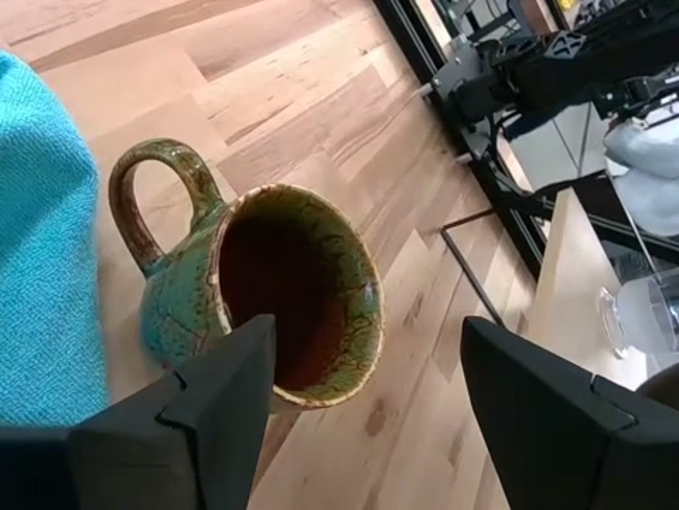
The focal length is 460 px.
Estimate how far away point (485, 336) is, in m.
0.092
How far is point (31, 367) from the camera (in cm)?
20.2
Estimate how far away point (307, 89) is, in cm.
43.1
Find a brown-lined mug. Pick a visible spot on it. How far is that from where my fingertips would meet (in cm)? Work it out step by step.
Where the fingertips would meet: pixel (378, 339), depth ≈ 11.0 cm
Brown-lined mug: pixel (270, 257), depth ≈ 25.8 cm
Forward = object depth − fingertip depth = 25.8 − 11.0 = 14.8 cm
Right of the fingertips ≈ -4.7 cm
Down from the fingertips ≈ -2.0 cm
Distance = √(forward² + right² + down²) = √(14.8² + (-4.7)² + (-2.0)²) = 15.7 cm
